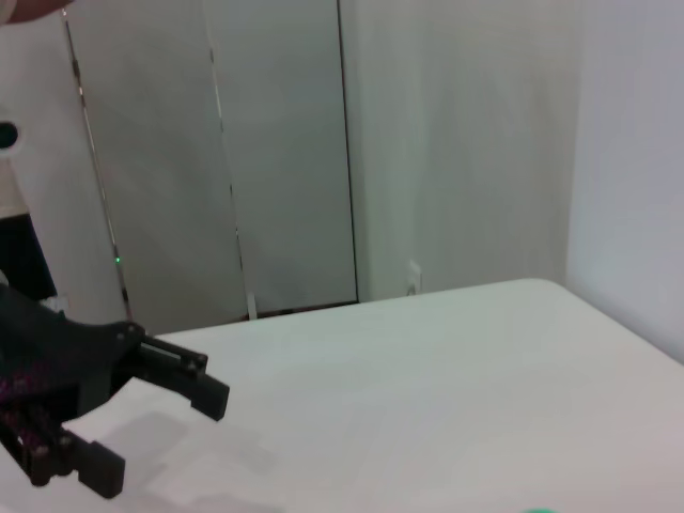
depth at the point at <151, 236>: 75 in
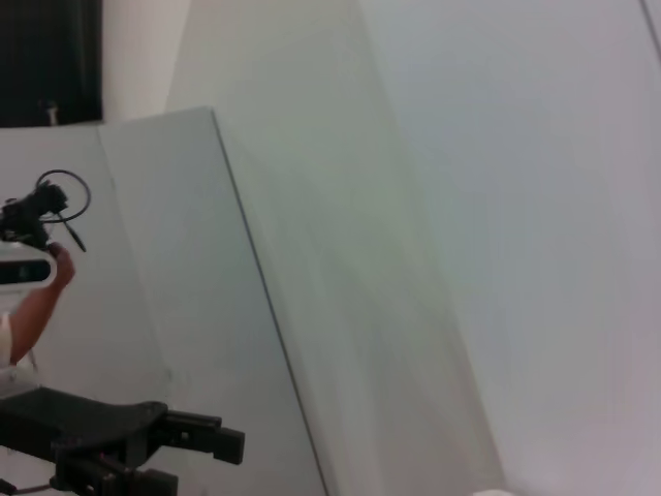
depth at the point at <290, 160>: 51 in
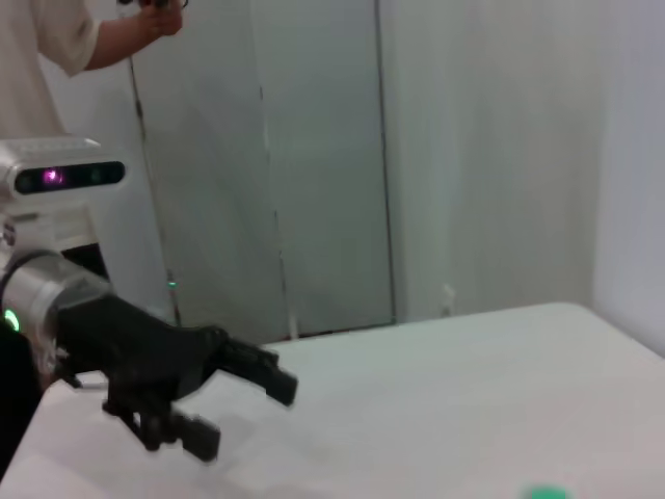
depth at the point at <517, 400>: 23 in
